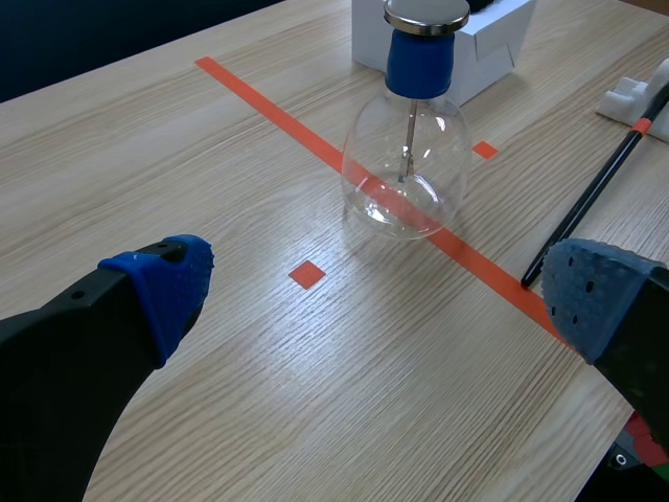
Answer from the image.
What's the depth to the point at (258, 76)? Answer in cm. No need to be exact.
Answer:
46 centimeters
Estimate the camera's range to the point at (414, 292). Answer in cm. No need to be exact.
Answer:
29 centimeters
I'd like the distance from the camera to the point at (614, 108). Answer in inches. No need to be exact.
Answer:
16 inches
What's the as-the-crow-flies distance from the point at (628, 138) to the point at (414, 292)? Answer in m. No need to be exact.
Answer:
0.25 meters
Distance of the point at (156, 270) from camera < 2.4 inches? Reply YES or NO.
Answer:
NO
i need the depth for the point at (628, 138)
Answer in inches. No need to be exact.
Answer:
14 inches
